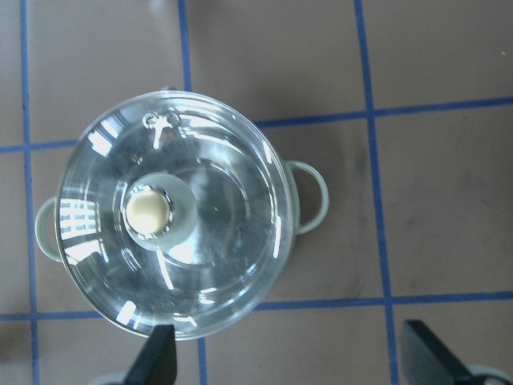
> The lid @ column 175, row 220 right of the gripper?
no
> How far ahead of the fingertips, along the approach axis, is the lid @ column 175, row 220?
0.176 metres
